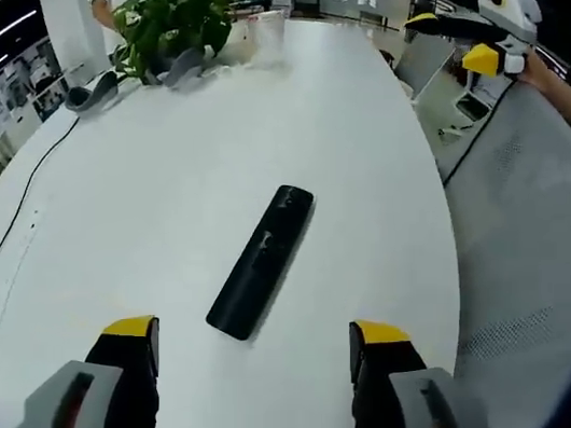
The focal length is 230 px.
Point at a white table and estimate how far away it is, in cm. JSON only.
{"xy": [170, 179], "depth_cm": 26.6}
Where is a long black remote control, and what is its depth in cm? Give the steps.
Position in the image: (262, 260)
Edge pixels: (243, 250), (284, 272)
Apparent size = √((284 - 243)² + (272 - 250)²) = 47 px
Actual size ≈ 3.9 cm
Distance from the camera = focal length × actual size / apparent size = 230 × 3.9 / 47 = 19.1 cm
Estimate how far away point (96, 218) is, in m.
0.24
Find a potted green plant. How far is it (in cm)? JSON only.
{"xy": [170, 23], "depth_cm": 35.9}
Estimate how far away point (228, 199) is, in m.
0.24
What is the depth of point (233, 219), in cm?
22.7
